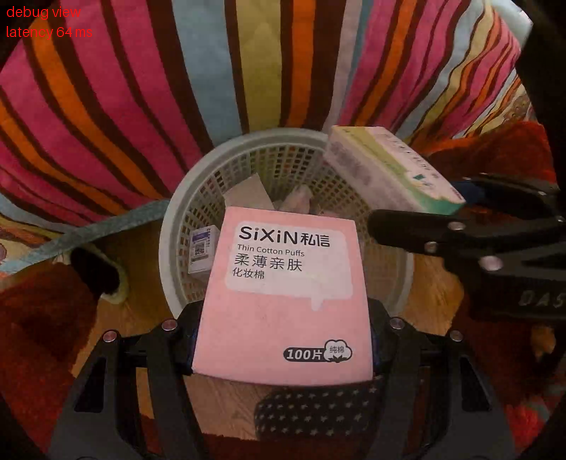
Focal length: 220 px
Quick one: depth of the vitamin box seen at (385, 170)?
It's roughly 9.7 centimetres from the lens.
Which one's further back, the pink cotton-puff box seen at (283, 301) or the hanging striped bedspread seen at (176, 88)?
The hanging striped bedspread is more distant.
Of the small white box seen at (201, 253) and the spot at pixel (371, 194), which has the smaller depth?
The spot at pixel (371, 194) is closer to the camera.
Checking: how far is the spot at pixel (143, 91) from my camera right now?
Roughly 10.3 centimetres from the viewpoint.
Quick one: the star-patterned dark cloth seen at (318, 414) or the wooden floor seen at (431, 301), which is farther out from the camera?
The wooden floor sits farther back.
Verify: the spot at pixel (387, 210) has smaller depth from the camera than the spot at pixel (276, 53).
Yes
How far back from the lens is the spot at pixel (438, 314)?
About 40.5 centimetres from the camera.
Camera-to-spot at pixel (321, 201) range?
About 29.6 centimetres.
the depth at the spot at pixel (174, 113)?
Around 13.3 centimetres.
